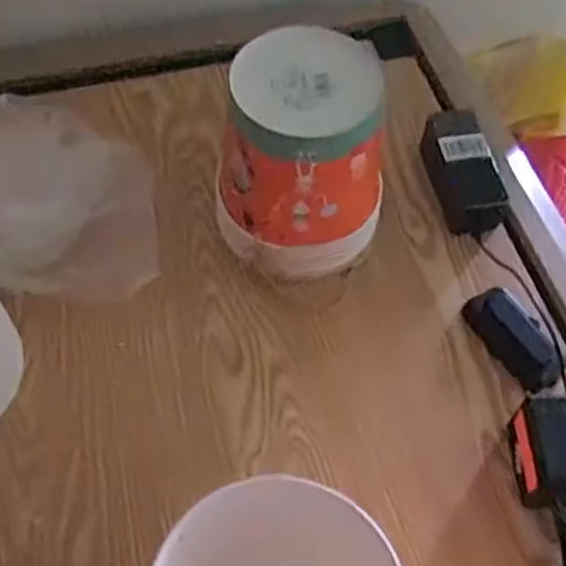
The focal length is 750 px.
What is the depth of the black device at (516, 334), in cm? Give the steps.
Endpoints: (473, 296), (556, 383)
True size ≈ 11.5 cm
Apparent size = √((556 - 473)² + (383 - 296)²) = 120 px
Distance from the camera = focal length × true size / apparent size = 750 × 11.5 / 120 = 71.9 cm
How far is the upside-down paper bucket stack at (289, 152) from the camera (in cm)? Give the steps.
Endpoints: (302, 26), (295, 280)
True size ≈ 23.7 cm
Apparent size = √((302 - 295)² + (280 - 26)²) = 254 px
Distance from the camera = focal length × true size / apparent size = 750 × 23.7 / 254 = 70.0 cm
